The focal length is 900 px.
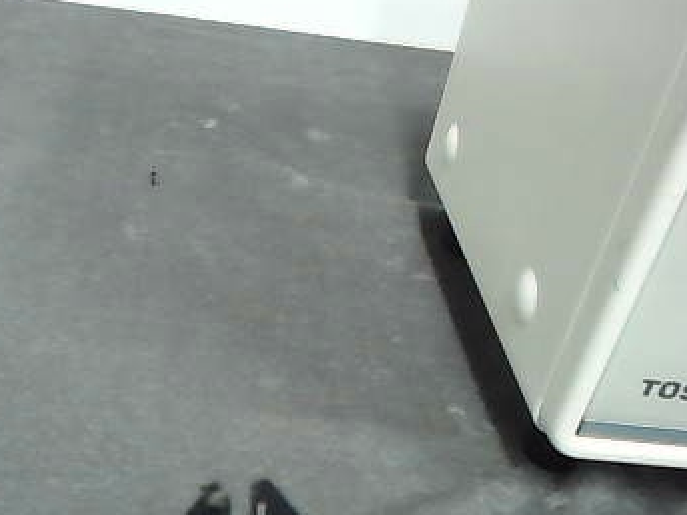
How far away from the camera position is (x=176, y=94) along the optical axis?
1.864ft

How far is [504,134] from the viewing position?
35.7 cm

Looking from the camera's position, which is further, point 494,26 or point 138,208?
point 138,208

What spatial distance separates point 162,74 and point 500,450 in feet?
1.21

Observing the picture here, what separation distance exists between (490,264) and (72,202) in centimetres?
20.0

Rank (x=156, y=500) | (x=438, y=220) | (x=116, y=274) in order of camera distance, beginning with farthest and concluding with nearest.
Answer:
(x=438, y=220)
(x=116, y=274)
(x=156, y=500)

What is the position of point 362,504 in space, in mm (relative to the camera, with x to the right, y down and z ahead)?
(6, 80, 292)

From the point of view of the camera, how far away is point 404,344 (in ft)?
1.23

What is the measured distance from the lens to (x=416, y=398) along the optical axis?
13.62 inches

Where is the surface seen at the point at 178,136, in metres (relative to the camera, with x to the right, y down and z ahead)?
(-0.094, -0.069, 0.514)

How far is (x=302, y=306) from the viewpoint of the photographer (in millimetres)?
385

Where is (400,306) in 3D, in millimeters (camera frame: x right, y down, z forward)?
(25, 21, 399)

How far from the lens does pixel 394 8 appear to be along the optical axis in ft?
2.38

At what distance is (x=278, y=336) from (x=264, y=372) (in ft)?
0.09

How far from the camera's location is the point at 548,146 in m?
0.32

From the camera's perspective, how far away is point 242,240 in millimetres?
425

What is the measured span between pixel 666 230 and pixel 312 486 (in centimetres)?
13.2

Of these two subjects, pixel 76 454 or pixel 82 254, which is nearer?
pixel 76 454

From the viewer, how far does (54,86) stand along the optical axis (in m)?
0.54

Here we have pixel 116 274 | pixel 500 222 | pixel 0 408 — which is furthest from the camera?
pixel 116 274

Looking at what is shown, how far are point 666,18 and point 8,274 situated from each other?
10.15 inches

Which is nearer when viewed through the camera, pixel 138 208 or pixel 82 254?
pixel 82 254

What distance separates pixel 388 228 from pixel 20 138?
0.662ft
